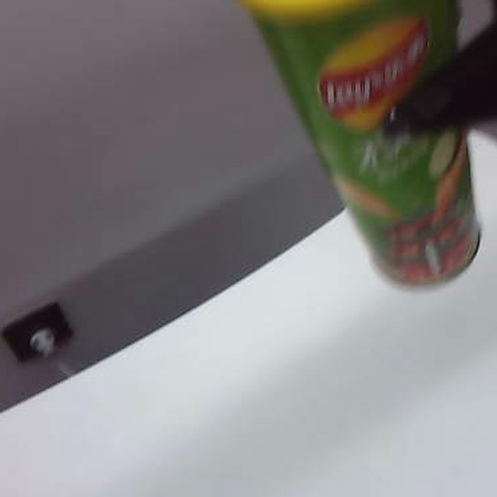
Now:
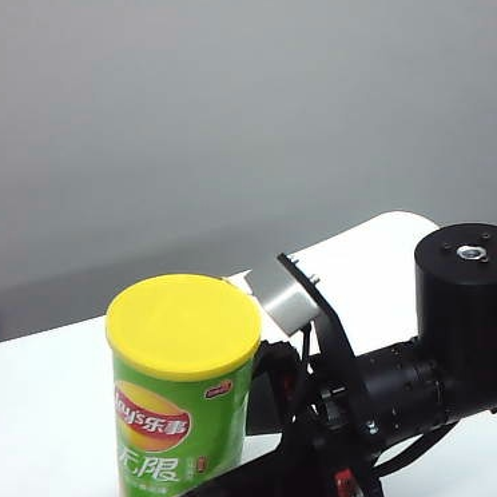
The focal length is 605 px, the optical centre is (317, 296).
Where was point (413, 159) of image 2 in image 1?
hidden
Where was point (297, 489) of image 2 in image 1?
moved
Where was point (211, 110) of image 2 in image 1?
[225, 58]
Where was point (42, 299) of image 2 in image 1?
[104, 285]
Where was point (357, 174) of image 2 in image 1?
hidden
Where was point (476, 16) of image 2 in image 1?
out of view
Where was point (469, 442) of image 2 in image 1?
out of view
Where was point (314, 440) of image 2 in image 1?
moved
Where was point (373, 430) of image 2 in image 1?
moved
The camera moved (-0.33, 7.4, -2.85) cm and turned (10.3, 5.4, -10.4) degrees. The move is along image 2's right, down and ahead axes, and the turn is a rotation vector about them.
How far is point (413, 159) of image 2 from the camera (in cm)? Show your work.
In image 1: hidden, so can't triangulate
Depth ≈ 120.8 cm
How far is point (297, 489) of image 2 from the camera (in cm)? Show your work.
In image 1: it moved, so can't triangulate
Depth ≈ 30.3 cm
